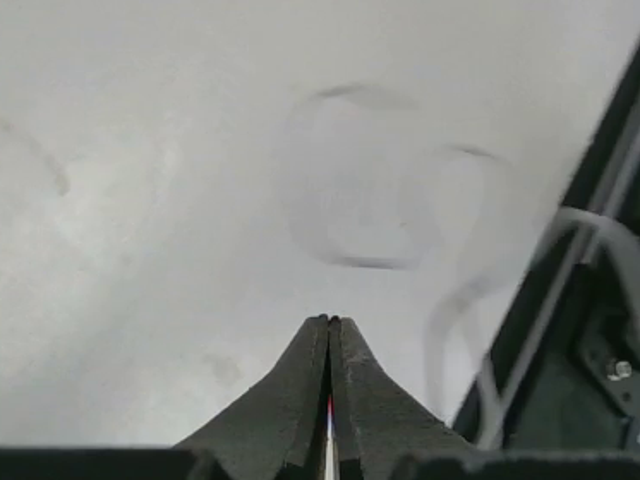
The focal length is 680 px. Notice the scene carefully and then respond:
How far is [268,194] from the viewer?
29.1 cm

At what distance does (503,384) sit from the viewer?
0.360 meters

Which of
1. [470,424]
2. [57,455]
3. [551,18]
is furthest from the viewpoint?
[551,18]

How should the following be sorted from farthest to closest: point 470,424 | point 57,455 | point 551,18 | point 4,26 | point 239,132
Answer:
point 551,18, point 470,424, point 239,132, point 4,26, point 57,455

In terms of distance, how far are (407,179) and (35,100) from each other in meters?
0.177

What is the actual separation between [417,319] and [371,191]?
0.067m

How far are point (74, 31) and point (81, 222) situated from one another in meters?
0.072

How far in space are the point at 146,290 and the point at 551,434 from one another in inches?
9.54

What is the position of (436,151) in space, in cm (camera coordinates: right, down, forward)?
(6.2, -4.7, 35.7)

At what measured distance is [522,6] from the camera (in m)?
0.427

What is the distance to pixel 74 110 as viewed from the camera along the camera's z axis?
0.248m

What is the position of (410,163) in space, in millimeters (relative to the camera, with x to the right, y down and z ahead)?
(47, -39, 344)

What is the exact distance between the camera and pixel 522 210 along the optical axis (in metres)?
0.391

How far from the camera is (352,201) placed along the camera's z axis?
1.041 ft

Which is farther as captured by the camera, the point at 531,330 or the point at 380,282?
the point at 531,330

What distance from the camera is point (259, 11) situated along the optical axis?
1.000 feet

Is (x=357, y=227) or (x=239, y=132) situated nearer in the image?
(x=239, y=132)

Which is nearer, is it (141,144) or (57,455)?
(57,455)

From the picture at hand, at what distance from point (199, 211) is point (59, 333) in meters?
0.072

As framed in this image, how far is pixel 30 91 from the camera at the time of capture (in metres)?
0.240

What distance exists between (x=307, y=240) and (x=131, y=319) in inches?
3.43

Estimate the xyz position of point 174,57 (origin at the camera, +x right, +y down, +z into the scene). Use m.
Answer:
(-0.059, -0.074, 0.275)

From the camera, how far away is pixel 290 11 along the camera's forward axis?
315 millimetres
